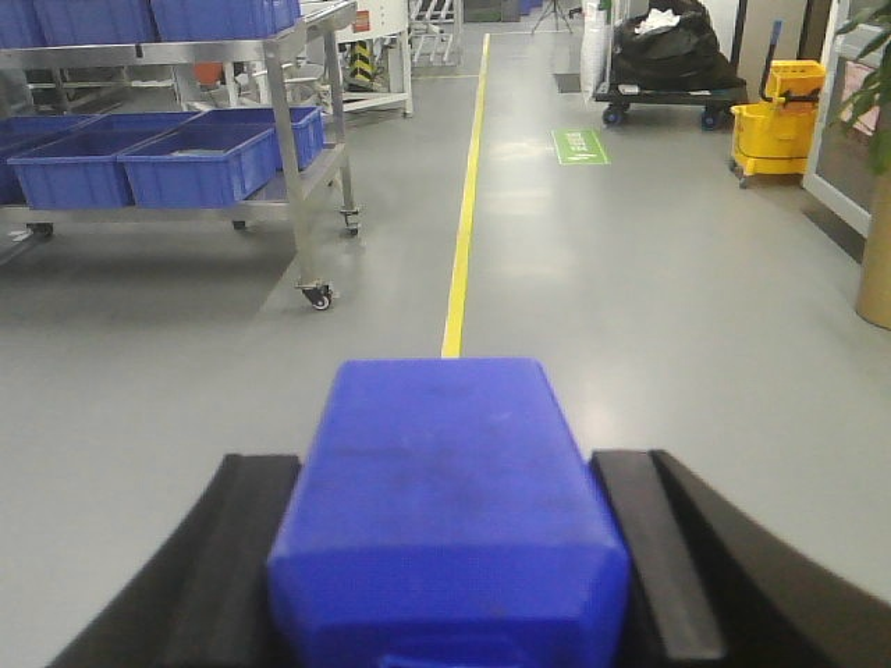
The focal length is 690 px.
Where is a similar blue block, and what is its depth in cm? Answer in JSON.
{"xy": [190, 27], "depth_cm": 193.8}
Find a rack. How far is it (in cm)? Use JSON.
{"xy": [283, 201], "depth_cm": 219.7}
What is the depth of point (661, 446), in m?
1.62
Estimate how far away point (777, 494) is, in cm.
147.1
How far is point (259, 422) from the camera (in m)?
1.78
